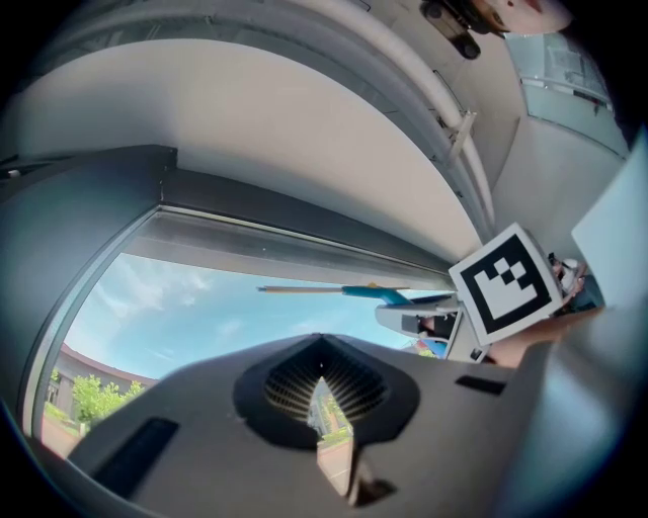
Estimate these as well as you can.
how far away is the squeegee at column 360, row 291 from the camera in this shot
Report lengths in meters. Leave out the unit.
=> 0.226
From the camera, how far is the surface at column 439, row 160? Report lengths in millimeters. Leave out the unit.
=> 647
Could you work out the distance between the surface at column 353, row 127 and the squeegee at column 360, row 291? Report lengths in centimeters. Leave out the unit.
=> 37.0
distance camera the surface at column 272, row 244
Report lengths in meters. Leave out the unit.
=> 0.379
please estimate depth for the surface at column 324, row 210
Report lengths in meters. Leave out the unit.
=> 0.413
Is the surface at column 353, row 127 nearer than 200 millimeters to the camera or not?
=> nope
